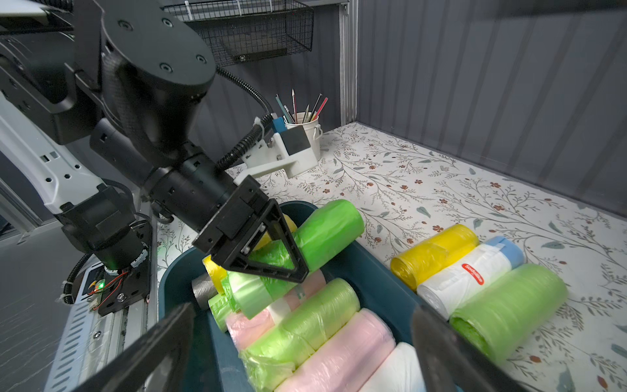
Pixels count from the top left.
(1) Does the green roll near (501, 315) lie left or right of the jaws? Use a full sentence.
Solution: In this image, the green roll near (501, 315) sits on the gripper's right.
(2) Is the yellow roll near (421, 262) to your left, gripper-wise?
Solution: No
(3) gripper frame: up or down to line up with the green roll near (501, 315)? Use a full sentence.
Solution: For pointing at the green roll near (501, 315), the required vertical shift in the gripper frame is down.
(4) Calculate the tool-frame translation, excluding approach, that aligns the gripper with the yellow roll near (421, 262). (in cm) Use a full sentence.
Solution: The alignment correction needed for the yellow roll near (421, 262) in the tool frame is 16.0 cm right and 12.7 cm down.
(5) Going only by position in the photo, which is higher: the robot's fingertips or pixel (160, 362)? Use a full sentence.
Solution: In the photo, the robot's fingertips appear higher than pixel (160, 362).
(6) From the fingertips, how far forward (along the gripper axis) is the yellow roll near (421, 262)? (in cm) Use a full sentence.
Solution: The gripper's remaining advance to be level with the yellow roll near (421, 262) is 17.0 cm.
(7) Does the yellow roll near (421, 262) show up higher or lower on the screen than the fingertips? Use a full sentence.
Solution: In the picture, the yellow roll near (421, 262) appears higher than the fingertips.
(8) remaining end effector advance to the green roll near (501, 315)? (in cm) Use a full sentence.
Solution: The along-axis distance from the fingertips to the green roll near (501, 315) works out to 9.3 cm.
